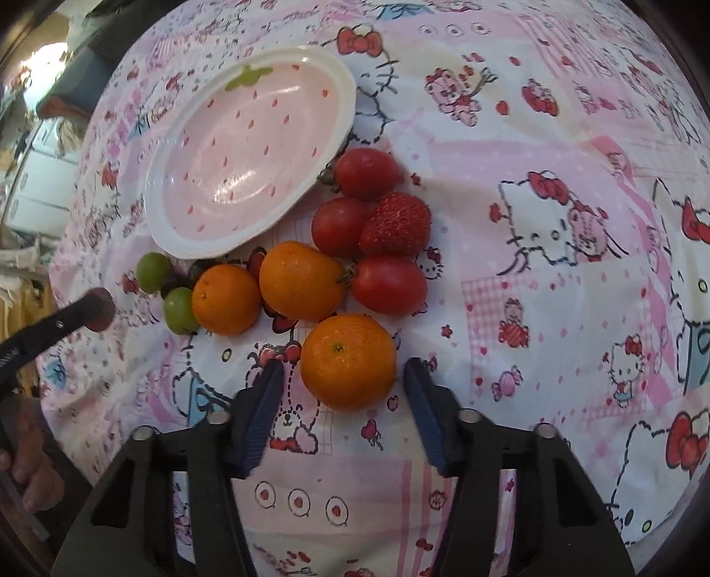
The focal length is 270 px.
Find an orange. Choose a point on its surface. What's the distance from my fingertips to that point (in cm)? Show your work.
Where the fingertips would meet: pixel (346, 370), depth ≈ 12.9 cm
Orange: pixel (349, 355), depth ≈ 10.5 cm
Forward = object depth − fingertip depth = 10.5 − 12.9 = -2.4 cm
Right of the fingertips ≈ 0.1 cm
Down from the fingertips ≈ -1.3 cm
Straight-line distance = √(forward² + right² + down²) = √((-2.4)² + 0.1² + (-1.3)²) = 2.7 cm
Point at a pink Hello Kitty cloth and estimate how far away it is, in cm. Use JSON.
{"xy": [550, 135], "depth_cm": 10.7}
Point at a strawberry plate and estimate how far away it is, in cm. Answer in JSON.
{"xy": [255, 137], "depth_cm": 18.7}
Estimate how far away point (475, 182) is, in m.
0.118
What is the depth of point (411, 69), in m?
0.138
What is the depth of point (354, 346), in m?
0.107
